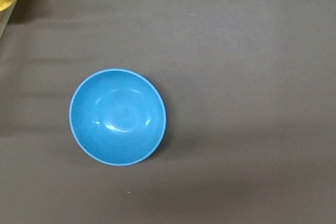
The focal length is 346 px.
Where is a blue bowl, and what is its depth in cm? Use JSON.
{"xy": [116, 116], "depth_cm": 51.0}
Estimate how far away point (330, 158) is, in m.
0.527
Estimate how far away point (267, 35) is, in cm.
49.4
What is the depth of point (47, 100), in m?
0.523
